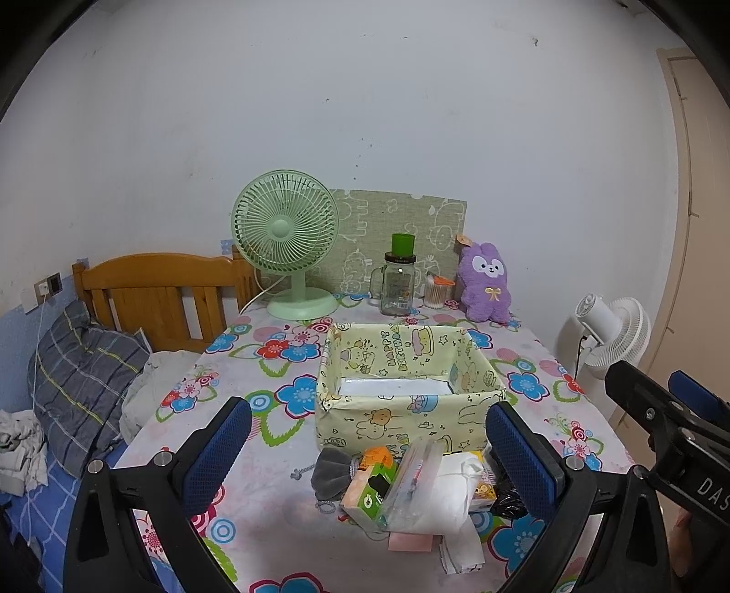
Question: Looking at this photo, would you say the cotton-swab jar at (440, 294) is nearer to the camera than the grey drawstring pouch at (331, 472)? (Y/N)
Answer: N

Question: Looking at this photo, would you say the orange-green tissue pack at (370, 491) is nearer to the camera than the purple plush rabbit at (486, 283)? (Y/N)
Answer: Y

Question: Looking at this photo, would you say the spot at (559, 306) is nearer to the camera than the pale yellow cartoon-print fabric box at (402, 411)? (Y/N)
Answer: N

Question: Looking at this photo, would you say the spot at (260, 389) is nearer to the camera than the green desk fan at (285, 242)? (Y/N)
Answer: Y

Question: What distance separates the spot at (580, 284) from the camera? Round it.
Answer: Looks like 30 in.

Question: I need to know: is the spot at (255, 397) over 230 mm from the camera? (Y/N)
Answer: Y

